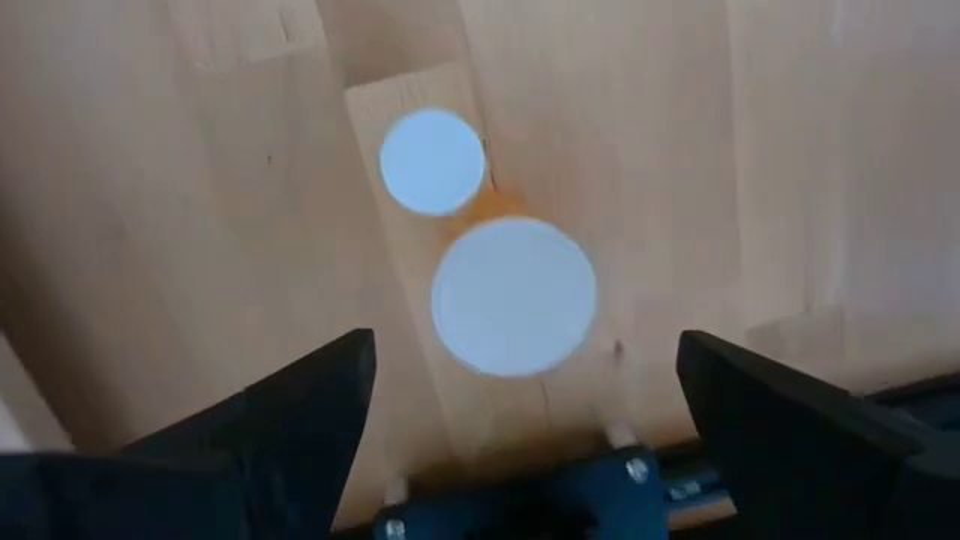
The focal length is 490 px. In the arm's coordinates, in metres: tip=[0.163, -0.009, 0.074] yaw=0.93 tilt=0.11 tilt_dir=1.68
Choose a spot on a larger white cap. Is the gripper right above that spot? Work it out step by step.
Larger white cap: at (515, 294)
Going straight down, the gripper lands at: (509, 312)
Offset right in the picture ≈ 0.001 m
Offset up in the picture ≈ 0.005 m
Picture right, in the arm's axes = (cos(yaw), sin(yaw)) = (cos(0.93), sin(0.93)) = (0.598, 0.802)
Picture up, in the arm's axes = (-sin(yaw), cos(yaw)) = (-0.802, 0.598)
Move = offset right * picture right + offset up * picture up = 0.001 * (0.598, 0.802) + 0.005 * (-0.802, 0.598) = (-0.003, 0.004) m
Target = tip + move = (0.163, -0.009) + (-0.003, 0.004) = (0.160, -0.005) m
Distance to move = sqrt((-0.003)^2 + 0.004^2) = 0.005 m
Lined up (within 0.02 m)? 0.005 < 0.02, so yes
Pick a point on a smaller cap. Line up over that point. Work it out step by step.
Smaller cap: at (432, 161)
Going straight down, the gripper lands at: (509, 312)
Offset right in the picture ≈ -0.019 m
Offset up in the picture ≈ 0.039 m
Picture right, in the arm's axes = (cos(yaw), sin(yaw)) = (cos(0.93), sin(0.93)) = (0.598, 0.802)
Picture up, in the arm's axes = (-sin(yaw), cos(yaw)) = (-0.802, 0.598)
Move = offset right * picture right + offset up * picture up = -0.019 * (0.598, 0.802) + 0.039 * (-0.802, 0.598) = (-0.043, 0.008) m
Target = tip + move = (0.163, -0.009) + (-0.043, 0.008) = (0.120, -0.001) m
Distance to move = sqrt((-0.043)^2 + 0.008^2) = 0.044 m
Lined up already (within 0.02 m)? 0.044 >= 0.02, so no
